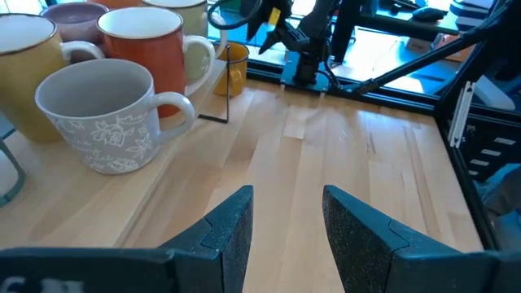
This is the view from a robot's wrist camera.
(1) To turn away from the grey mug at (98, 102), should the wrist camera pan right or left?
Solution: right
(2) In OpenGL-style texture coordinates with v = 0 at the bottom of the image, which has the greater v, the grey mug at (98, 102) or the teal-sided mug at (10, 180)?
Solution: the grey mug
(3) To reach the grey mug at (98, 102) from the image centre, should the gripper move towards or away from the image's right edge?
Solution: away from
